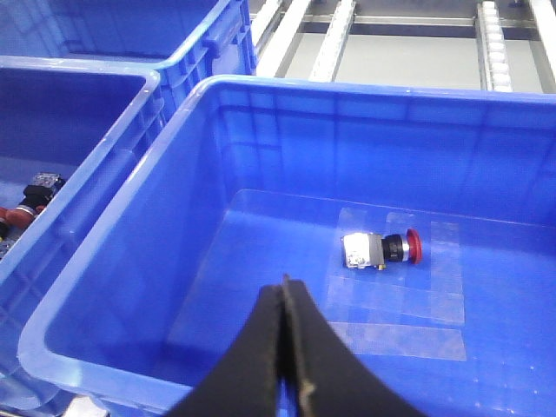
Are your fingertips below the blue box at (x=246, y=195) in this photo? Yes.
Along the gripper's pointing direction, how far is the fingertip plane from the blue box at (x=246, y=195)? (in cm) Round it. About 42 centimetres along the axis.
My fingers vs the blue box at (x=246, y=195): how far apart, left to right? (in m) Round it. About 0.04 metres left.
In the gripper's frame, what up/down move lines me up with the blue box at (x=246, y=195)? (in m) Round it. Move 0.12 metres down.
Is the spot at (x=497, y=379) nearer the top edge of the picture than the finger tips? No.
